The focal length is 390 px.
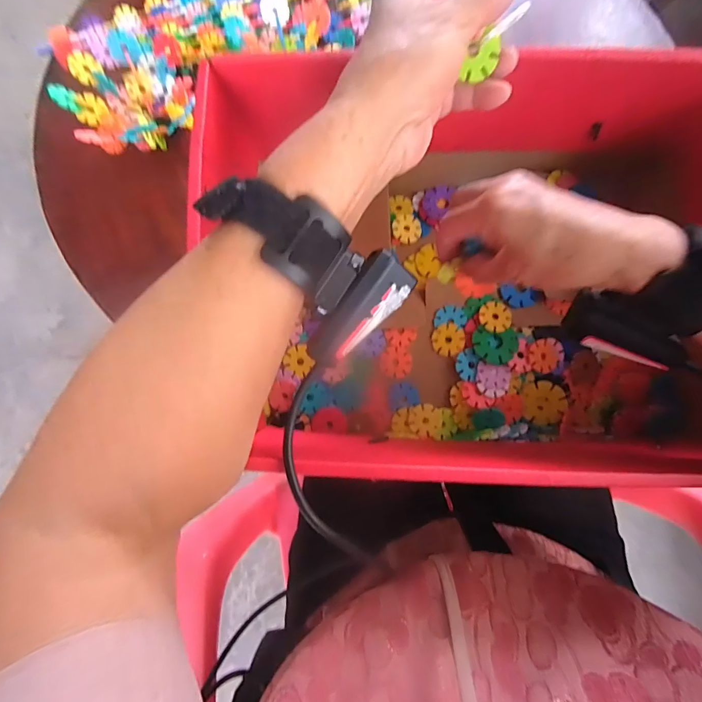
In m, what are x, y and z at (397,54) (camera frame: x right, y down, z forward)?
(0.021, -0.129, 0.158)

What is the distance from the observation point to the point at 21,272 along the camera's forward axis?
104.7 centimetres

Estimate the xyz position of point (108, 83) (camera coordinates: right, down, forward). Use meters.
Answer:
(-0.266, -0.297, 0.425)

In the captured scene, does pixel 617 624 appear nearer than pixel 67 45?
Yes

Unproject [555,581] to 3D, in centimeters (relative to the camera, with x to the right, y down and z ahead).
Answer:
(13.4, 14.8, 25.6)

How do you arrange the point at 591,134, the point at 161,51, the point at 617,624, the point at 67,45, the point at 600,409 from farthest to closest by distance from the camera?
the point at 67,45 → the point at 161,51 → the point at 600,409 → the point at 591,134 → the point at 617,624

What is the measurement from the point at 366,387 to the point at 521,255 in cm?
20.4

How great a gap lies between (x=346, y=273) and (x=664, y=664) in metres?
0.258

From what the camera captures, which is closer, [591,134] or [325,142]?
[325,142]

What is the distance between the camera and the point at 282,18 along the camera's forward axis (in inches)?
16.45

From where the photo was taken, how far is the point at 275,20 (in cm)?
41.7

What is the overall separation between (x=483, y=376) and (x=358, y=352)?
122 millimetres

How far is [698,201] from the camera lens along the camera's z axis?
1.025 ft

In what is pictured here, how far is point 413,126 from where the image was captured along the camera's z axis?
0.587 ft

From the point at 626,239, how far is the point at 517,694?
25.0 centimetres

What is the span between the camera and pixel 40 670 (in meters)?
0.136

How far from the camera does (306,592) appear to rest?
1.460 feet

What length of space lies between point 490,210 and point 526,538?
0.325 metres

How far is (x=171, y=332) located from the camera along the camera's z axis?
0.534ft

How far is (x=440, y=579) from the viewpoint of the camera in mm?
256

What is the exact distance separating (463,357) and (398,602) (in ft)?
0.687

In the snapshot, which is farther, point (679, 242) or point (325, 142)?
point (679, 242)

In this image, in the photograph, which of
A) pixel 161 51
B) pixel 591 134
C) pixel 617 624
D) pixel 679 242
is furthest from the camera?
pixel 161 51
